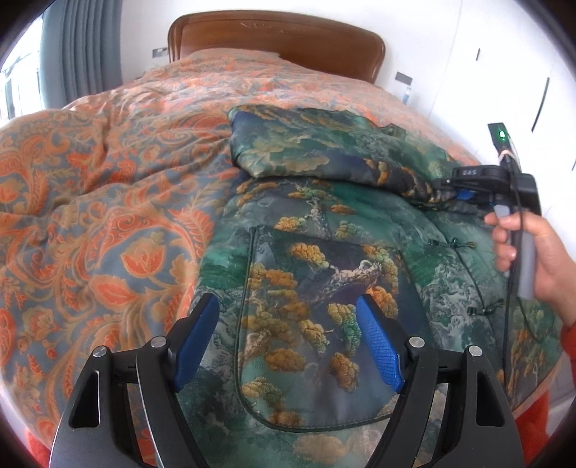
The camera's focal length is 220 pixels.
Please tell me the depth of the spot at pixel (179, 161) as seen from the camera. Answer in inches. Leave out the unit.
11.1
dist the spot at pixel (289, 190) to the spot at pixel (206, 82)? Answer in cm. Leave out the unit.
78.8
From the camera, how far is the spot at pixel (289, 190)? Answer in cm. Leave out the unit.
23.2
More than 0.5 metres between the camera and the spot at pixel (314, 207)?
nope
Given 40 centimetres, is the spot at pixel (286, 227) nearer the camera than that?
yep
